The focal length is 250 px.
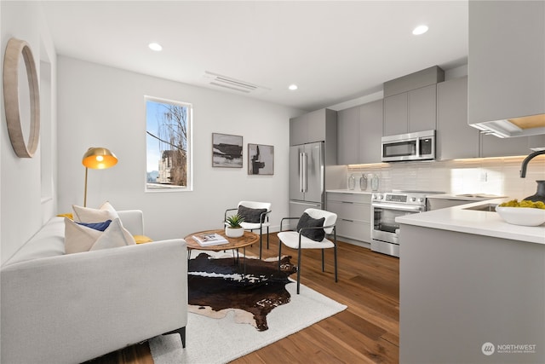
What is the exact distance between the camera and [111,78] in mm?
3578

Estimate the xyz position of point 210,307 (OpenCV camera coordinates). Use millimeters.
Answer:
(-549, 1113, 2229)

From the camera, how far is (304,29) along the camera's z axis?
265 cm

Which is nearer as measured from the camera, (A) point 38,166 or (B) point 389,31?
(A) point 38,166

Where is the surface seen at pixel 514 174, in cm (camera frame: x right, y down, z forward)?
(303, -10, 314)

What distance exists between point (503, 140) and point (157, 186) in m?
4.80

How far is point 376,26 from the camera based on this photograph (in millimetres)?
2607

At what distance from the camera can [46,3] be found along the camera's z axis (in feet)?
7.55

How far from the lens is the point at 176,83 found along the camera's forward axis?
4.14m

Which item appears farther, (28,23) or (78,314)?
(28,23)

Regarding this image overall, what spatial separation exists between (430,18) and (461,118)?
150 centimetres

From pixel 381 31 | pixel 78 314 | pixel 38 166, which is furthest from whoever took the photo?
pixel 381 31

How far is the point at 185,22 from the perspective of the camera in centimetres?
255

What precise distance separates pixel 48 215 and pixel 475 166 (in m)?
5.28

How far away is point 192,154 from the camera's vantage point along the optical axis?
4.28 metres

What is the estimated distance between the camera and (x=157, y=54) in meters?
3.21

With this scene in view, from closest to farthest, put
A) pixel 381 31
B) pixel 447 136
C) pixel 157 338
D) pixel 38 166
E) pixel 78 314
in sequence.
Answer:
pixel 78 314 < pixel 157 338 < pixel 38 166 < pixel 381 31 < pixel 447 136

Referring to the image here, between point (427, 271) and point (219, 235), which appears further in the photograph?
point (219, 235)

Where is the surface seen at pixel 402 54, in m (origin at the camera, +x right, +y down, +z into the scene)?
(1.66, -1.62, 3.21)

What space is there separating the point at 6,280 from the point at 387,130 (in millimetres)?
4502

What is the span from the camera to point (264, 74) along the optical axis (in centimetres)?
385

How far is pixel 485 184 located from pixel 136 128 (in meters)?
5.02

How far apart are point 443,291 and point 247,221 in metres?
2.97
